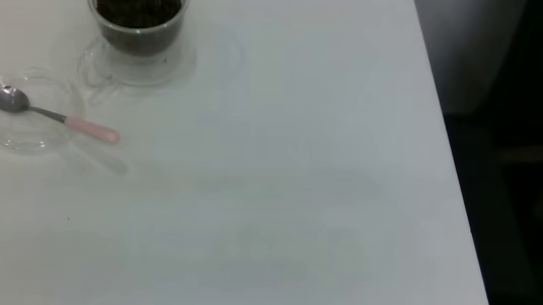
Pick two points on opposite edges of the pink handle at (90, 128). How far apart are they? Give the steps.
Physical size ≈ 5.1 cm
Endpoints: (65, 120), (118, 138)
Apparent size = √((118 - 65)² + (138 - 120)²) = 56 px
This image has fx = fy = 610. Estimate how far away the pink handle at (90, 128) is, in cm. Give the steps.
Depth = focal length × physical size / apparent size = 610 × 5.1 / 56 = 55.6 cm
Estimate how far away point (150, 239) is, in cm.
49.5
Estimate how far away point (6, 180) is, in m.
0.515
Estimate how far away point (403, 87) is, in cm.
58.2
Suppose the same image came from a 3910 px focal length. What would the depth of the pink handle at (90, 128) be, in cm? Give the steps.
Depth = focal length × physical size / apparent size = 3910 × 5.1 / 56 = 356.1 cm
